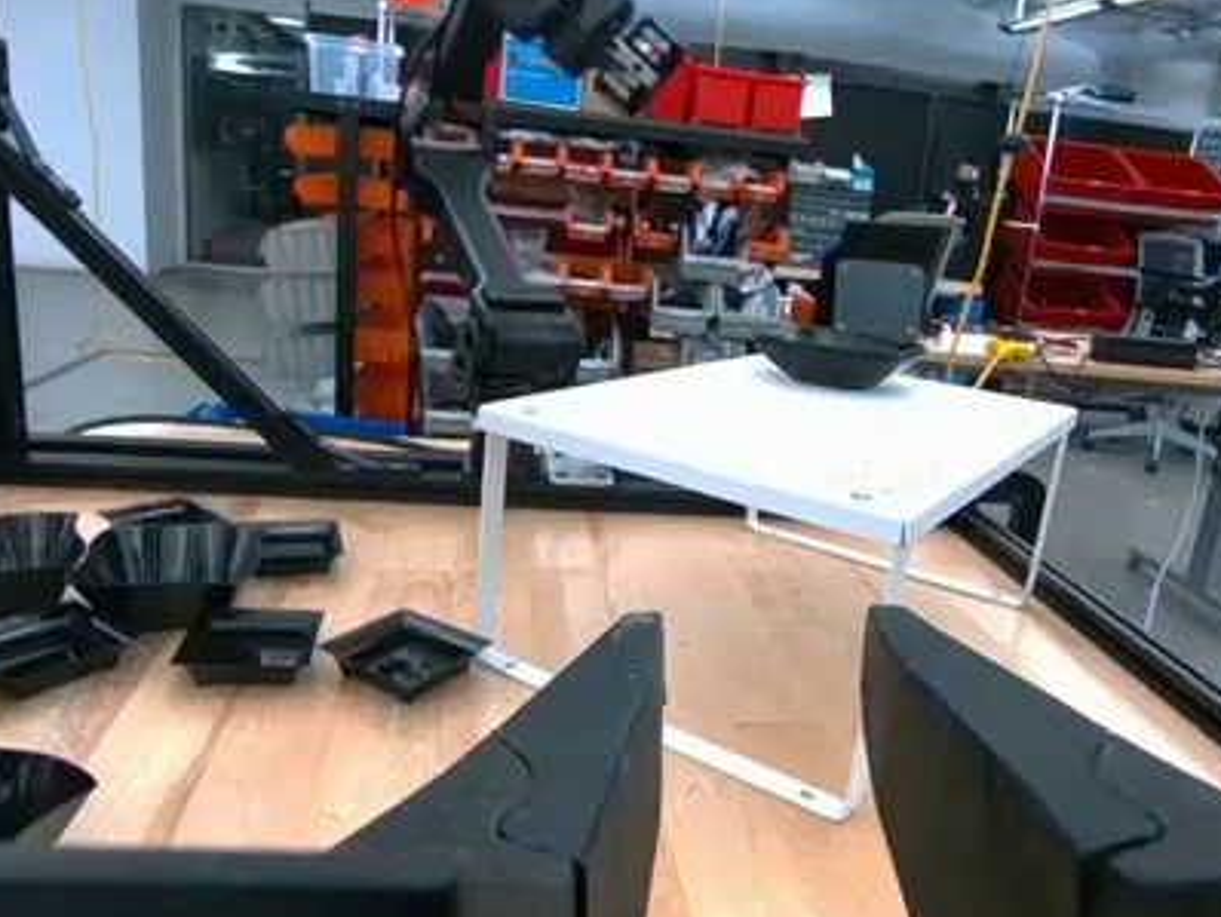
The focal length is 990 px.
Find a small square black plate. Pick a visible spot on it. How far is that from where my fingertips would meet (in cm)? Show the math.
Where the fingertips would meet: pixel (752, 644), depth ≈ 10.9 cm
Small square black plate: pixel (246, 645), depth ≈ 48.2 cm
Ahead = object depth - fingertip depth = 48.2 - 10.9 = 37.3 cm
Right of the fingertips ≈ -21.0 cm
Down from the fingertips ≈ 6.5 cm
Total distance = √(ahead² + right² + down²) = √(37.3² + (-21.0)² + 6.5²) = 43.3 cm
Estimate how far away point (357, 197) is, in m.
2.391
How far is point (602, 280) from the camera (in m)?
2.247
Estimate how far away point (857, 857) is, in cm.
39.6
